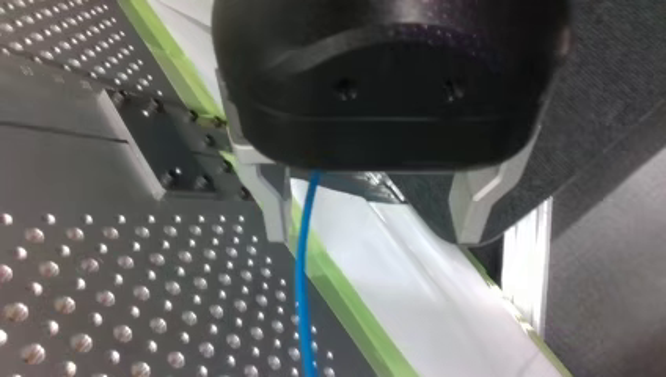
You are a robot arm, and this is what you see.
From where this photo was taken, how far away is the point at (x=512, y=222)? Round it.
Maybe 65 cm.
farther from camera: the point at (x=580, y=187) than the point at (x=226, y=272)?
yes
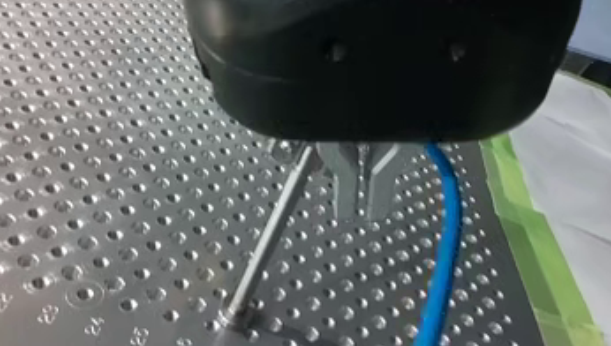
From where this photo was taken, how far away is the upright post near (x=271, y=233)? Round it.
Maybe 23 cm.
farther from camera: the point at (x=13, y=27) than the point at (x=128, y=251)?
yes
